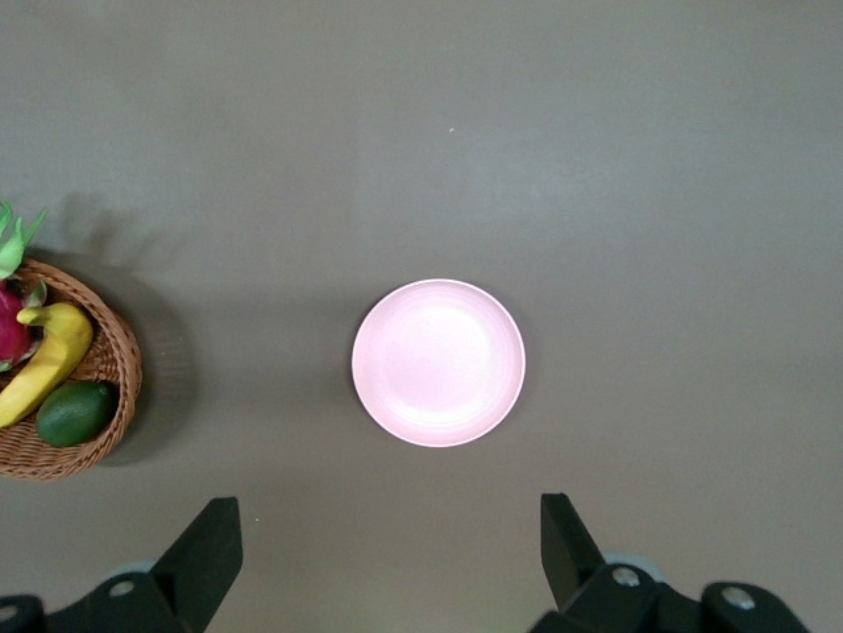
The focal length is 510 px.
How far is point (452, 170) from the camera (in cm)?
56.8
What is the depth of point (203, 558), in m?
0.124
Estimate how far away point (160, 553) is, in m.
0.637
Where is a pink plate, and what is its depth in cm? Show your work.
Location: (439, 363)
Endpoints: (351, 363), (524, 363)
Apparent size = 524 - 351 = 173 px
True size ≈ 19.8 cm
Depth = focal length * true size / apparent size = 510 * 19.8 / 173 = 58.4 cm
